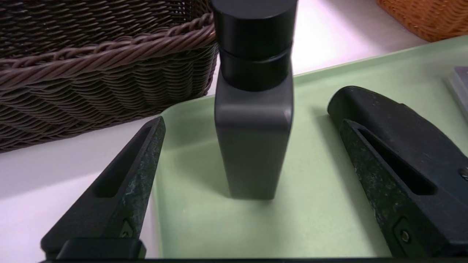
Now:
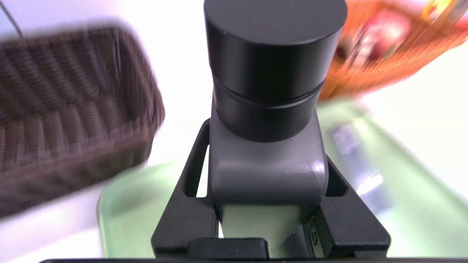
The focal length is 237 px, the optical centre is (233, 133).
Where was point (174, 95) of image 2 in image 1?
hidden
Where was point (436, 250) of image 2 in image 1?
out of view
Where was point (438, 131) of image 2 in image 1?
out of view
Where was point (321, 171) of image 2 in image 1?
moved
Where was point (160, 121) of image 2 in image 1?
hidden
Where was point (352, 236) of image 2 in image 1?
on the gripper
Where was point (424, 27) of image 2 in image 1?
out of view
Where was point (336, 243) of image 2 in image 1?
on the gripper
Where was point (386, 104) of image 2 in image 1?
out of view
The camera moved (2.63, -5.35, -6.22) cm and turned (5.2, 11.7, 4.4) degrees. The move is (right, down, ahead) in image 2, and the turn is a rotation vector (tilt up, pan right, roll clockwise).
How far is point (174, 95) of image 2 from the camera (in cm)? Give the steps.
Same point in image 1: hidden, so can't triangulate
Depth ≈ 39.8 cm
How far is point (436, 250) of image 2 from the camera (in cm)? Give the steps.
Same point in image 1: out of view, so can't triangulate
Depth ≈ 25.1 cm
